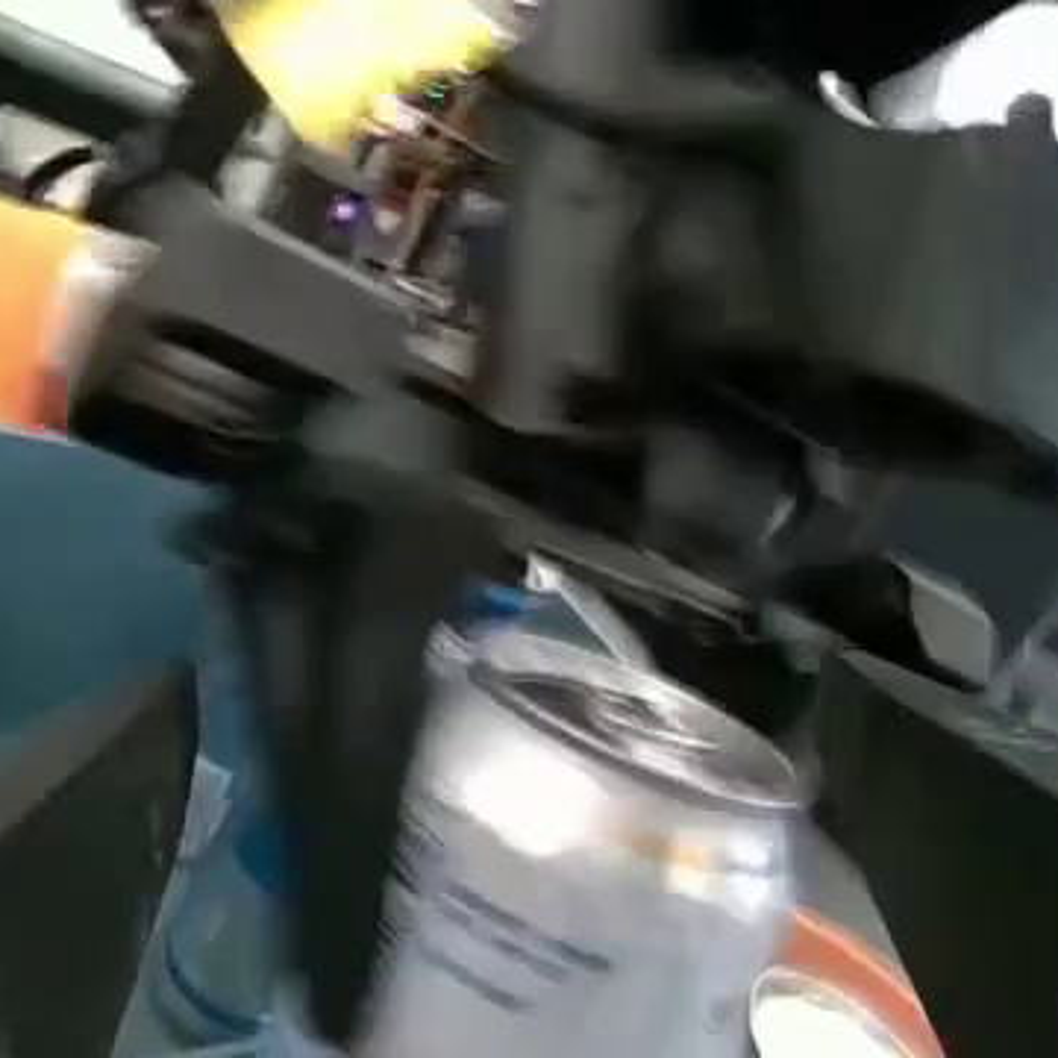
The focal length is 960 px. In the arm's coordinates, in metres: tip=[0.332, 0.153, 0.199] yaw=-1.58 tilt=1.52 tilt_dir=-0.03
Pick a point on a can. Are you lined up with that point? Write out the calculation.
Can: at (603, 803)
Going straight down, the gripper lands at: (370, 944)
Error right in the picture ≈ 0.021 m
Error up in the picture ≈ 0.004 m
Picture right, in the arm's axes = (cos(yaw), sin(yaw)) = (cos(-1.58), sin(-1.58)) = (-0.009, -1.000)
Picture up, in the arm's axes = (-sin(yaw), cos(yaw)) = (1.000, -0.009)
Move = error right * picture right + error up * picture up = 0.021 * (-0.009, -1.000) + 0.004 * (1.000, -0.009) = (0.004, -0.021) m
Target = tip + move = (0.332, 0.153) + (0.004, -0.021) = (0.336, 0.132) m
Distance to move = sqrt(0.004^2 + (-0.021)^2) = 0.021 m
Lined up (within 0.02 m)? 0.021 >= 0.02, so no
